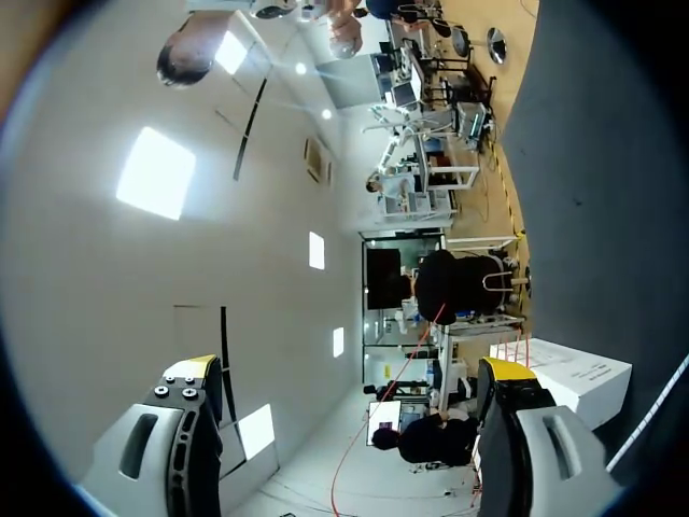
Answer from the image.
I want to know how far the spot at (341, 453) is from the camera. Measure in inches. Roughly 102.7 in from the viewpoint.
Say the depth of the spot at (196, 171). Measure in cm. 150.2 cm, roughly.
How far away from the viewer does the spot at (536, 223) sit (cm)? It's 33.1 cm away.
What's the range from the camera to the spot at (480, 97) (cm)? Somewhere near 156.4 cm.
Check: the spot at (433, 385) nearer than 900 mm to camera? no
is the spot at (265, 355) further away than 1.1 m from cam yes
